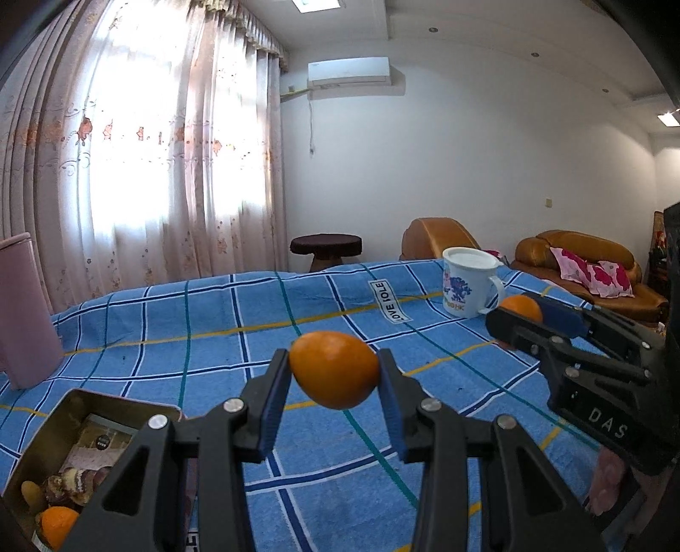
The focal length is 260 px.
How wide is the orange fruit near (334, 367) where the fingers would close on it?
A) 3.9cm
B) 2.2cm
A
Distance from the orange fruit near (334, 367) to the blue checked cloth near (334, 487)?
A) 11.7cm
B) 2.3cm
C) 4.0cm
D) 6.8cm
A
Which object, the orange fruit near (334, 367) or the dark stool near (329, 248), has more distance to the camera?
A) the orange fruit
B) the dark stool
B
Okay, the blue checked cloth near (334, 487) versus the white printed mug near (471, 277): which one's closer to the camera?
A) the white printed mug
B) the blue checked cloth
B
